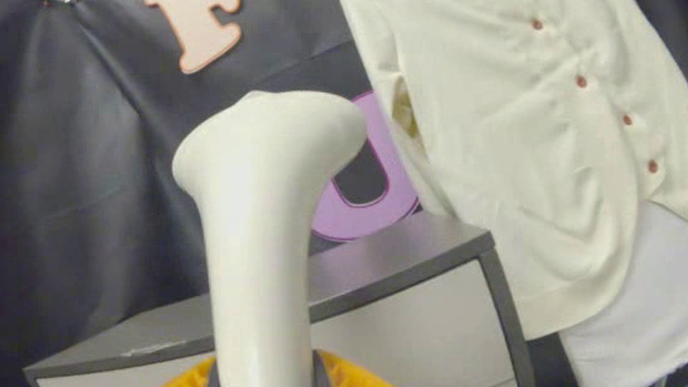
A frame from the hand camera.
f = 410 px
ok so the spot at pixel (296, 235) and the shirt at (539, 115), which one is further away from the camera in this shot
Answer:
shirt at (539, 115)
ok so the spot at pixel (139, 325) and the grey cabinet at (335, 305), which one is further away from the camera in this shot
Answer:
spot at pixel (139, 325)
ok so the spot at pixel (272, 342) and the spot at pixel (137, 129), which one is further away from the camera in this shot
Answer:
spot at pixel (137, 129)
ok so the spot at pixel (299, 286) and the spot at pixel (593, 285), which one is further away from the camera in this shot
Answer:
spot at pixel (593, 285)
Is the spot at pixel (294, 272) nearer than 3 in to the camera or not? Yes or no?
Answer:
no
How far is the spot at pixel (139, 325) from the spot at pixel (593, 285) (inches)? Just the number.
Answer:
22.7
